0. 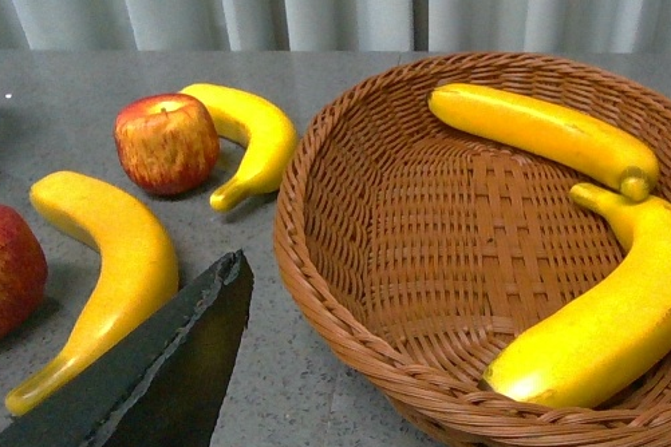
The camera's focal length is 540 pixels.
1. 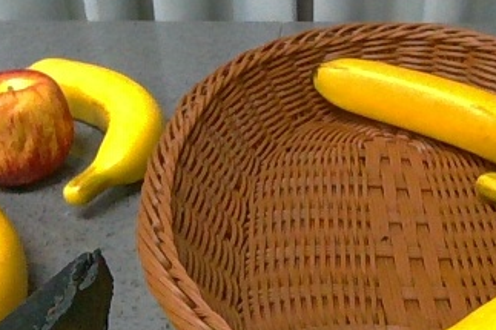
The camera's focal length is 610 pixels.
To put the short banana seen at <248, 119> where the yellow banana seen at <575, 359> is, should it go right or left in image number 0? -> Right.
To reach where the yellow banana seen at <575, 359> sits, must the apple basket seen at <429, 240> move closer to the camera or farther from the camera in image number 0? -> Closer.
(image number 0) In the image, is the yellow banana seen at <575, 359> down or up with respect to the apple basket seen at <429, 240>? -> Down.
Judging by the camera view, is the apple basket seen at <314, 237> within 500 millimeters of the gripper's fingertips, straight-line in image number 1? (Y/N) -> Y.
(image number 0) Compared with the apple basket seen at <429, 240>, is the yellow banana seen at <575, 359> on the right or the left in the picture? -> Right.
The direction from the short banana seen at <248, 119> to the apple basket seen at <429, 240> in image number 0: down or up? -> Down.
